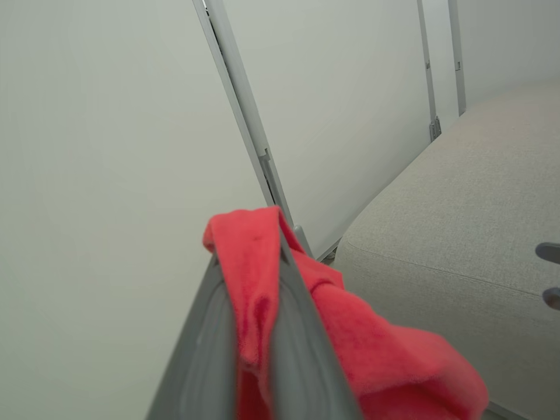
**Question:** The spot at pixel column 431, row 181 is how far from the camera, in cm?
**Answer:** 66.9 centimetres

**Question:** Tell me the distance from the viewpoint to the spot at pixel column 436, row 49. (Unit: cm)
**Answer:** 116.3 centimetres

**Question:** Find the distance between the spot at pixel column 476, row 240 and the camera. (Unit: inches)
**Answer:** 18.7 inches

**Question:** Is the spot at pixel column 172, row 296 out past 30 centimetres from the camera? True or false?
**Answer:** true

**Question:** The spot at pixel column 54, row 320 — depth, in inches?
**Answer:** 18.7 inches

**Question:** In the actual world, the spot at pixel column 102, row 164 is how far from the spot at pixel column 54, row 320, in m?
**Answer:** 0.292 metres

